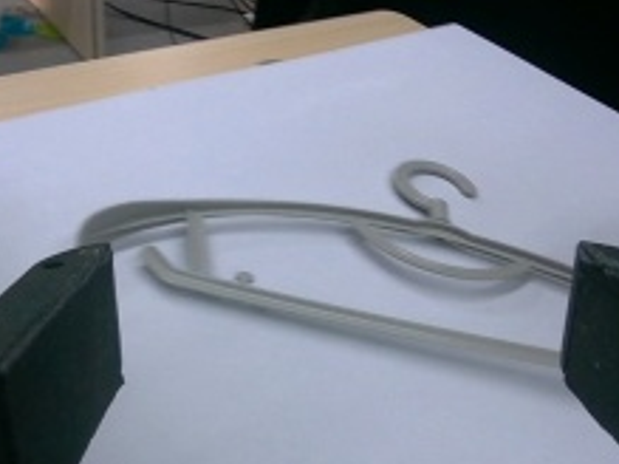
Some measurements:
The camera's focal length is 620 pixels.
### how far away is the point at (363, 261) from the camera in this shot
Roughly 38.5 centimeters

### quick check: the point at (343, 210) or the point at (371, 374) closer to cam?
The point at (371, 374)

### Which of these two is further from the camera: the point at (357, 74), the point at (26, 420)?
The point at (357, 74)

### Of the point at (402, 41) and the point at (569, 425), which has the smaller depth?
The point at (569, 425)

